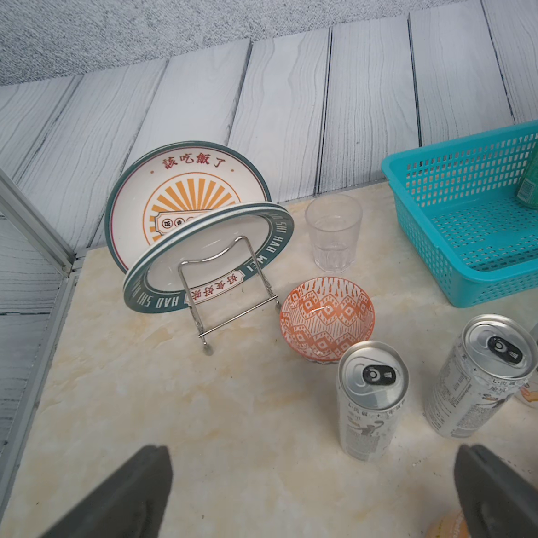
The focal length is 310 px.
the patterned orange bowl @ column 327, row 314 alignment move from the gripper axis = Right by 3.3 cm; down by 14.3 cm.
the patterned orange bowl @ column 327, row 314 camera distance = 42.0 cm.
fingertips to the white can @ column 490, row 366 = 19.4 cm.
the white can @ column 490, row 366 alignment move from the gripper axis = Right by 13.9 cm; down by 7.0 cm.
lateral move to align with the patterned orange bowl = Right by 3.3 cm.
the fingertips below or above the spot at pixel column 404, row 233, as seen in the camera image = Below.
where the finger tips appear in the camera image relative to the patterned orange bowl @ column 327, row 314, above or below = Below.
